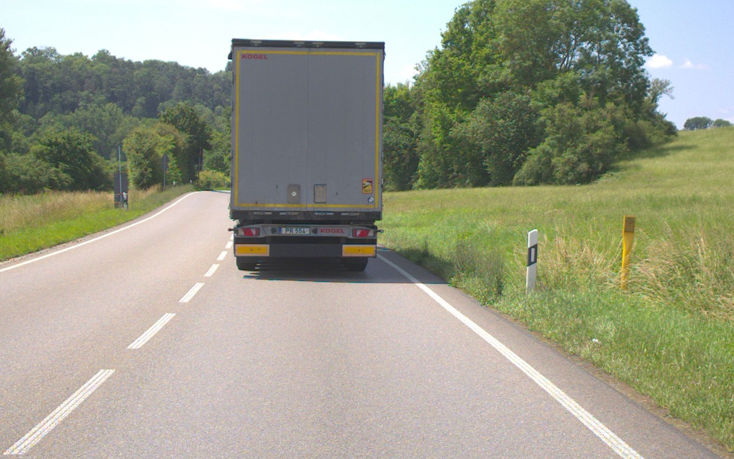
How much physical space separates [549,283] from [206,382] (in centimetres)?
937

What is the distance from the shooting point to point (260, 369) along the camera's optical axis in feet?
43.8

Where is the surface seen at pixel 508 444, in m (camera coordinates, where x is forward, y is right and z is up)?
(9.48, 0.85, -1.29)

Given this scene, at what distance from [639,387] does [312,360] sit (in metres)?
3.11

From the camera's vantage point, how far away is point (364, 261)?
91.8 feet

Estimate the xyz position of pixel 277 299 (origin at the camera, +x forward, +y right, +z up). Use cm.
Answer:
(2149, -122, -95)

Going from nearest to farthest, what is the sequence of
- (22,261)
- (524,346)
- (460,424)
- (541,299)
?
(460,424) < (524,346) < (541,299) < (22,261)

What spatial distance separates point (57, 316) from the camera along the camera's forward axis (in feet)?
59.4

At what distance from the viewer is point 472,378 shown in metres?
13.0

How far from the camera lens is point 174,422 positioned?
406 inches

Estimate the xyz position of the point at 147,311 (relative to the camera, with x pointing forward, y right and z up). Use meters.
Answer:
(19.19, -2.68, -0.99)

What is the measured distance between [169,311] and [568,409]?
920cm

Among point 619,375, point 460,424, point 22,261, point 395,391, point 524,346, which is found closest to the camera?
point 460,424

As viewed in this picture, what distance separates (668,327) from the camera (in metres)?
15.7

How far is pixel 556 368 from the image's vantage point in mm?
13553

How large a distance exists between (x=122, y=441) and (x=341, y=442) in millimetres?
1321

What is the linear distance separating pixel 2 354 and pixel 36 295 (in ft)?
24.3

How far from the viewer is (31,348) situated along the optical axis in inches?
579

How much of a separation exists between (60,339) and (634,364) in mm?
5657

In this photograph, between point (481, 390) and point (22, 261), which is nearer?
point (481, 390)

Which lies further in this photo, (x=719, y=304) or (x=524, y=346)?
(x=719, y=304)

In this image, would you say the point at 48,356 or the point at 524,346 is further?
the point at 524,346

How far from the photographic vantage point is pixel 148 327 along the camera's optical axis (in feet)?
55.9
